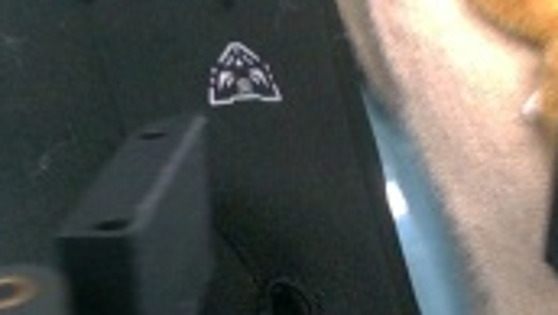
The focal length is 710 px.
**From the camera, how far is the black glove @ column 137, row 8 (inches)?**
5.5

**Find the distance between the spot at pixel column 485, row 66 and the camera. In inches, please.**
5.0

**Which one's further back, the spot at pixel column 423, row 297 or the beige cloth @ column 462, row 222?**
spot at pixel column 423, row 297

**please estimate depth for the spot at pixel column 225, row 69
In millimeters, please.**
140

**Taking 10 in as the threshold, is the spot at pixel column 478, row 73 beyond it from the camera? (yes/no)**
no

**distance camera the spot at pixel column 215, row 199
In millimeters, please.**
128

